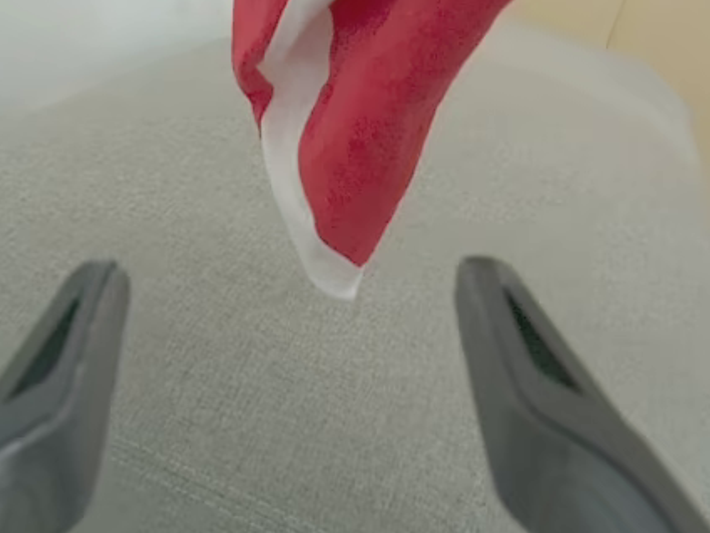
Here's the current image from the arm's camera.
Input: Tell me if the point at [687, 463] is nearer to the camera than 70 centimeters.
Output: yes
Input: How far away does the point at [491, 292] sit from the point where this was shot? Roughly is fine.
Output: around 10 centimeters
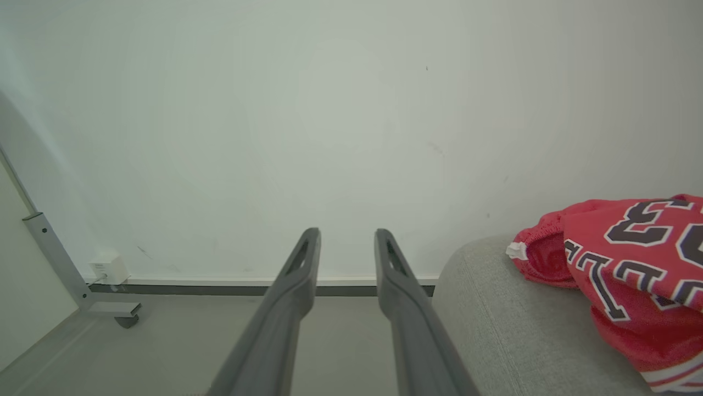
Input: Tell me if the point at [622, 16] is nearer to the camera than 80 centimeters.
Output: yes
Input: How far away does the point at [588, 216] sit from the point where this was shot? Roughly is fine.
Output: around 25 centimeters
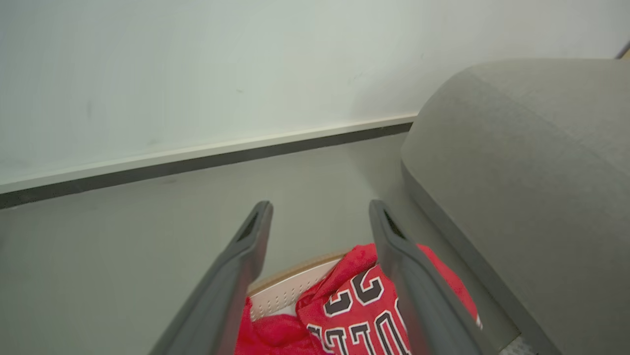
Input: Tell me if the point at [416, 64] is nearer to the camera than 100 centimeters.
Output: yes
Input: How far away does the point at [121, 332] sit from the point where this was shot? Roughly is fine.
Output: around 37 centimeters
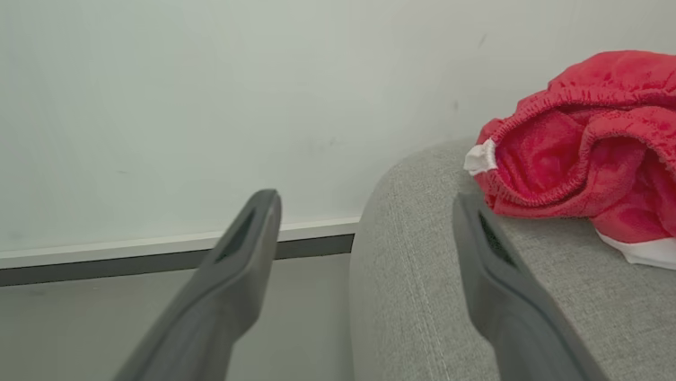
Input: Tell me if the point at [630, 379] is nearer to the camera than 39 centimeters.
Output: yes
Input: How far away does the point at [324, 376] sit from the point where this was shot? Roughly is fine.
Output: around 58 centimeters
